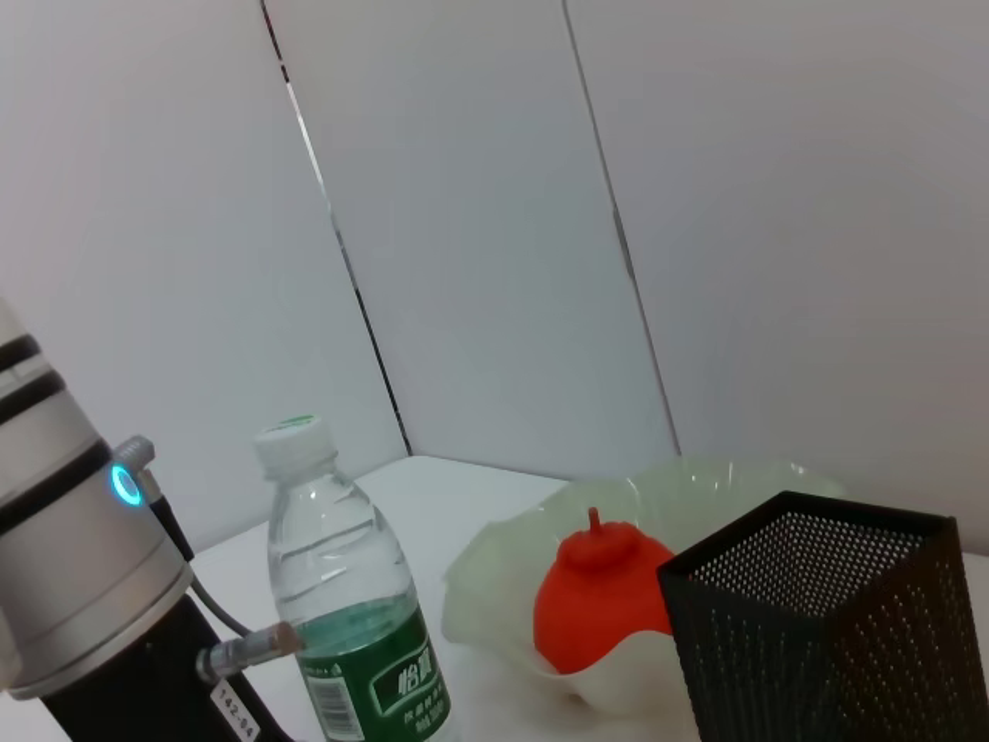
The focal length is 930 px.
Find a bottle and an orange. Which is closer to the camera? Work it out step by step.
Bottle: pixel (348, 619), depth: about 40.3 cm
Orange: pixel (595, 597), depth: about 45.1 cm
Depths: 40.3 < 45.1
Closer to the camera: bottle
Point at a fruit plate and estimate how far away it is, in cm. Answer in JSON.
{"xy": [495, 555], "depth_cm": 54.1}
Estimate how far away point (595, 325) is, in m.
0.677
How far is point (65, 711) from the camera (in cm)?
29.5
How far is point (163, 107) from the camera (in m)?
0.849
